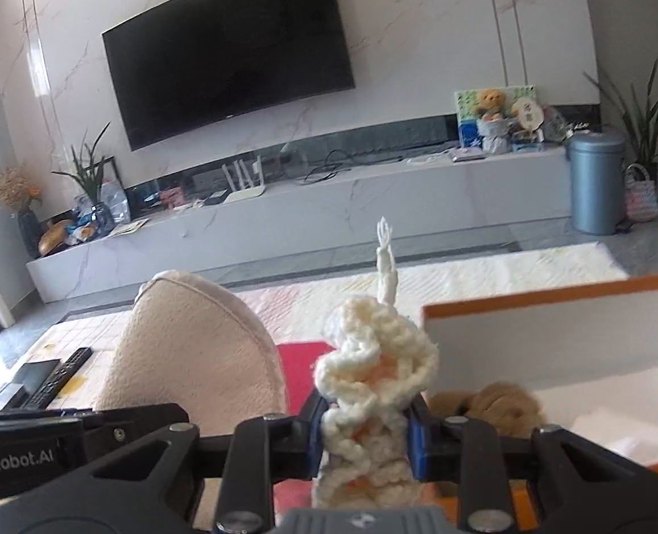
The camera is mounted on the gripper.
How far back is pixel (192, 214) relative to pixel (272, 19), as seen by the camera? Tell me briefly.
The distance from the camera to pixel (192, 214) exceeds that to pixel (272, 19) by 32 centimeters.
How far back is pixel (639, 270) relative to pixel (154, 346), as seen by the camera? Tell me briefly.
The distance from the camera to pixel (639, 270) exceeds that to pixel (154, 346) by 102 centimeters.
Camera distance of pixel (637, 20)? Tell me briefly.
Measured from the camera, pixel (637, 20) is 136 centimeters away.
